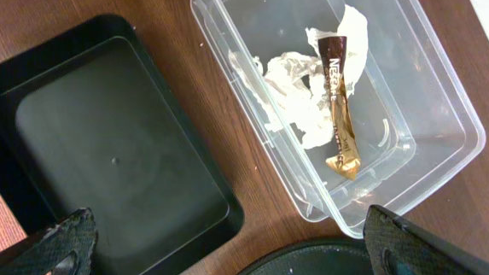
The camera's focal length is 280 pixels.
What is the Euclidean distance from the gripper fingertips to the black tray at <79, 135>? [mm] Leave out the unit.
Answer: 274
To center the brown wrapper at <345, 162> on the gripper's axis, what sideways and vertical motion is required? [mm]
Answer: 137 to the right, then 119 down
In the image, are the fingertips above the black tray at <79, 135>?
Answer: no
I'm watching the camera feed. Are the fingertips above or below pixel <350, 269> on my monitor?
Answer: above
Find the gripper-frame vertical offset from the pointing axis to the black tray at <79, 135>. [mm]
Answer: 75 down
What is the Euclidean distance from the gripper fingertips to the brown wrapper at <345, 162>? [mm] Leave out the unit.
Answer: 279
